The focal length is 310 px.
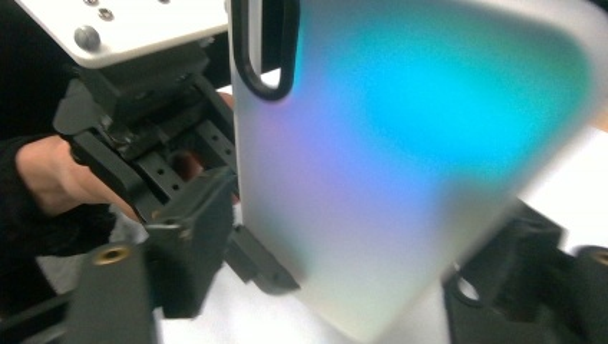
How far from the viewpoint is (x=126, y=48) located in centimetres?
8.1

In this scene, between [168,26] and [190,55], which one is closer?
[168,26]

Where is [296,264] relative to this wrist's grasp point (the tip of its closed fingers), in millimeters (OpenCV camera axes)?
(-12, 35, 25)

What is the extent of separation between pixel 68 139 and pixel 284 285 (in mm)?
104

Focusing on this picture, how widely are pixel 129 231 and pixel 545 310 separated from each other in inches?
12.38

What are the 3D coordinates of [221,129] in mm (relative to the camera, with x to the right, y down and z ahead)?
(-44, -22, 169)

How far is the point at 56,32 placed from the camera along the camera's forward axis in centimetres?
7.8

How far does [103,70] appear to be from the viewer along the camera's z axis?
0.315 feet

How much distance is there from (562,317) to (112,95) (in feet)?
0.495

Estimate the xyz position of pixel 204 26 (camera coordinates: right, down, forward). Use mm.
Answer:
(-29, -42, 91)

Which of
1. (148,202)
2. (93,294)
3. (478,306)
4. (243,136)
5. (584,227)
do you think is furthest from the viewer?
(584,227)

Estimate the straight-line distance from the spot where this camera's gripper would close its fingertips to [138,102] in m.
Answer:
0.081

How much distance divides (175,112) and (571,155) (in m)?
0.379

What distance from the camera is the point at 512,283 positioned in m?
0.092

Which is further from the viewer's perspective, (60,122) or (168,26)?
(60,122)

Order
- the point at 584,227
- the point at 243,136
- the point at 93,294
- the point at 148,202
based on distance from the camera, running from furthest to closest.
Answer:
the point at 584,227 → the point at 148,202 → the point at 243,136 → the point at 93,294

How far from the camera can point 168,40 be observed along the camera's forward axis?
0.085 metres

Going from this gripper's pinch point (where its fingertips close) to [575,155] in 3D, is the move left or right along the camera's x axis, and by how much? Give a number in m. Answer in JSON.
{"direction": "right", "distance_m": 0.272}

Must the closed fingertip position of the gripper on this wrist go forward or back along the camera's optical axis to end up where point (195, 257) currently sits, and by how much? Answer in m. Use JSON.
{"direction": "back", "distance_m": 0.026}

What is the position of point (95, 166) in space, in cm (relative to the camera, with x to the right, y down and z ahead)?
(-8.5, -0.2, 12.7)

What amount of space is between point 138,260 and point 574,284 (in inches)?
4.45

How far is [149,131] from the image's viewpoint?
0.441ft

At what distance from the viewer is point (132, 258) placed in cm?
7.8

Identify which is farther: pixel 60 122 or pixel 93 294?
pixel 60 122

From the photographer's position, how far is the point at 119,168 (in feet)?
0.393

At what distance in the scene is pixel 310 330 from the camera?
0.235 m

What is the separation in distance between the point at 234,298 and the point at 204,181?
0.189m
